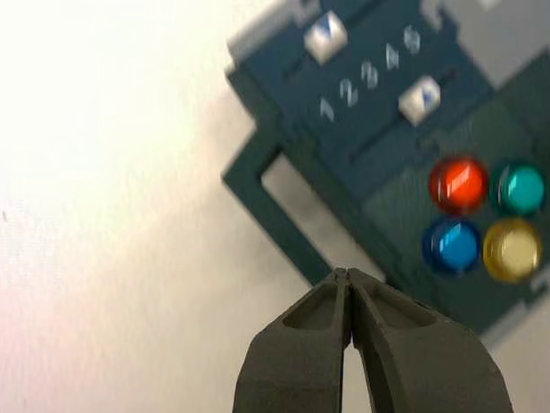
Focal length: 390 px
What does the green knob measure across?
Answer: Around 2.4 cm across.
